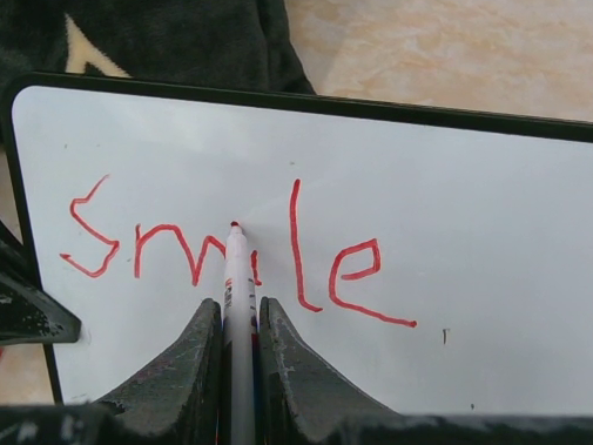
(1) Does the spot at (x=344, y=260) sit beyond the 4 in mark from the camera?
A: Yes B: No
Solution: A
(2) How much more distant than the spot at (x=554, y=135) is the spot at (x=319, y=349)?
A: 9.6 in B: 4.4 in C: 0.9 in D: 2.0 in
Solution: D
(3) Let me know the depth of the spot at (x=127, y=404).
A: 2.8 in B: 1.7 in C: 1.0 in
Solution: A
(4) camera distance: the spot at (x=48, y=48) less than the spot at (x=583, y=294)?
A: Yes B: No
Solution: B
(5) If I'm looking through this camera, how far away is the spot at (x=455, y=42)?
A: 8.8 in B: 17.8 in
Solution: B
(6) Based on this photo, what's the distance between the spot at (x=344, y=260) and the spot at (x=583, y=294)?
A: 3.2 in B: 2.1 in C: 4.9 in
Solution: A
